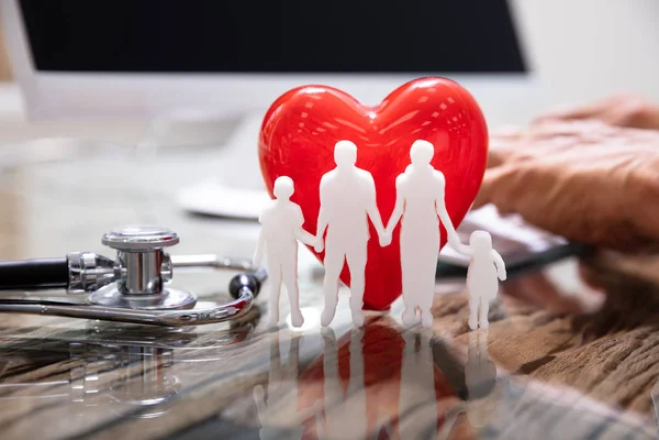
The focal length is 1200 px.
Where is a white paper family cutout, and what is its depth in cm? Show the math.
Location: (355, 237)
Edge pixels: (263, 226), (502, 259)
Apparent size = sqrt((502 - 263)**2 + (259 - 226)**2) = 241 px
Physical size ~ 9.9 cm
Distance = focal length * physical size / apparent size = 1200 * 9.9 / 241 = 49.3 cm
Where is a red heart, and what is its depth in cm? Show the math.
Location: (377, 153)
Edge pixels: (258, 153), (487, 157)
Apparent size = sqrt((487 - 258)**2 + (157 - 153)**2) = 229 px
Physical size ~ 9.9 cm
Distance = focal length * physical size / apparent size = 1200 * 9.9 / 229 = 51.9 cm
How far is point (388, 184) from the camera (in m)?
0.518
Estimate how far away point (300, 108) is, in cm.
51.3
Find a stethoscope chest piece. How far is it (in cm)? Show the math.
Location: (142, 271)
Edge pixels: (133, 226), (149, 309)
Apparent size = sqrt((149 - 133)**2 + (309 - 226)**2) = 85 px
Physical size ~ 3.5 cm
Distance = focal length * physical size / apparent size = 1200 * 3.5 / 85 = 49.4 cm
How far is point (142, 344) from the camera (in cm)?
47.4
